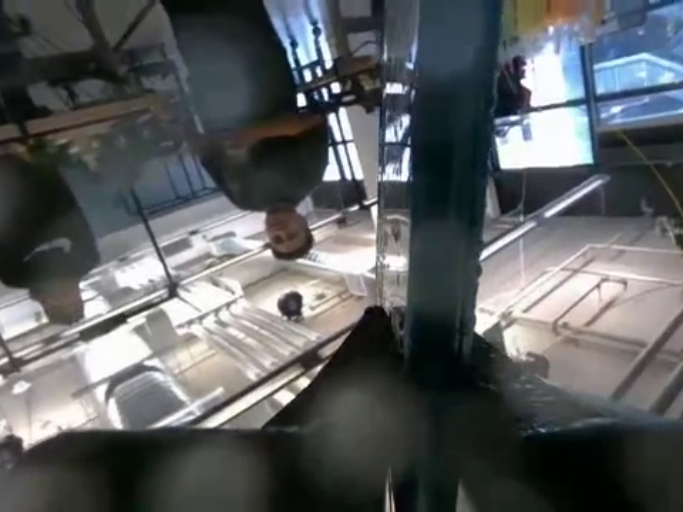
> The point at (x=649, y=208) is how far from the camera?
Looks like 4.27 metres.
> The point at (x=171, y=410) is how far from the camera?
Looks like 3.25 metres.
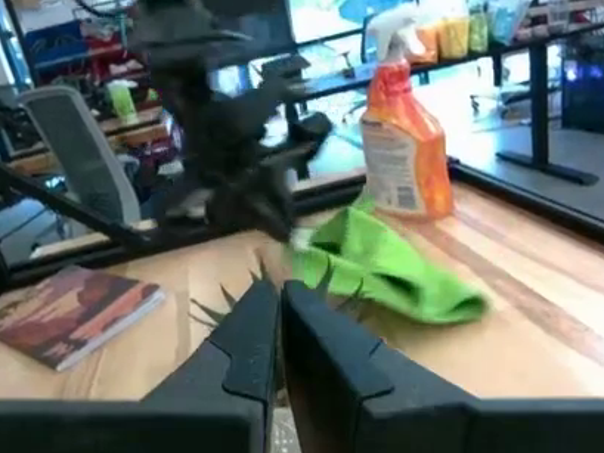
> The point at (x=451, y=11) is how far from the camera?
Looks like 2.23 metres.
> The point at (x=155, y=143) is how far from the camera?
Looks like 2.07 metres.
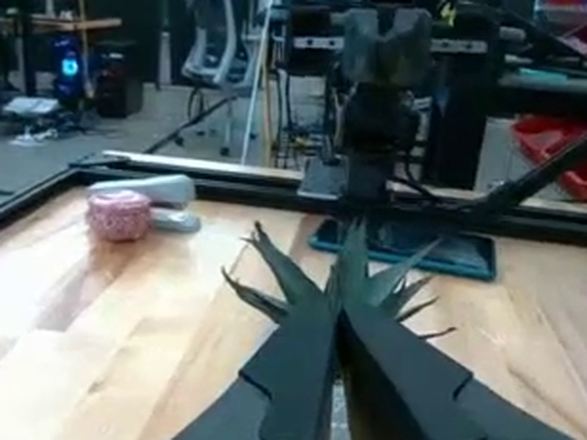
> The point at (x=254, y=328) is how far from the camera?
Looks like 0.48 metres.
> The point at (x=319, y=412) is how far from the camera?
Looks like 0.07 metres.
